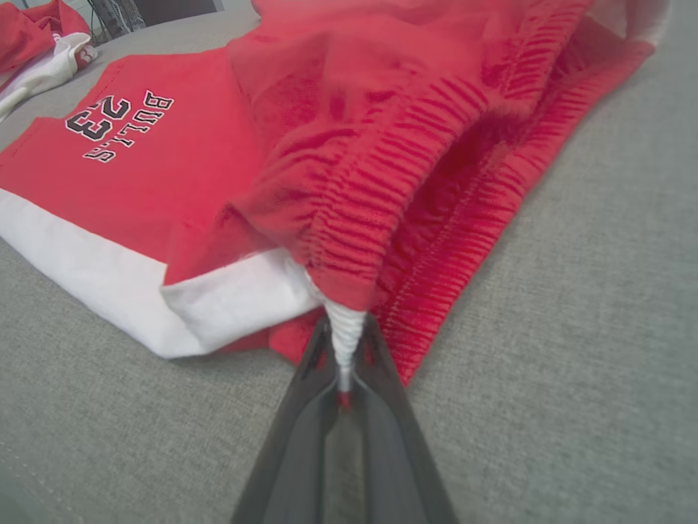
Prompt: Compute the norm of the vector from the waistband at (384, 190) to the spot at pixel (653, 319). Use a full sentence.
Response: The waistband at (384, 190) and the spot at pixel (653, 319) sit about 77 millimetres from each other.

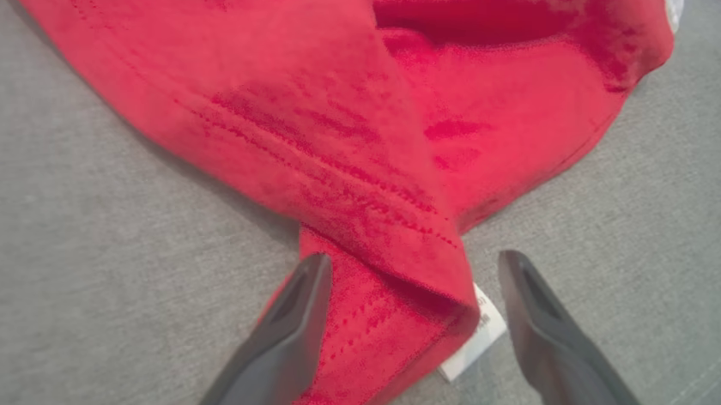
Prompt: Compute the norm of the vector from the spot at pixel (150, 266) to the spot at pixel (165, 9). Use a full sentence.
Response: The spot at pixel (150, 266) and the spot at pixel (165, 9) sit about 95 millimetres from each other.

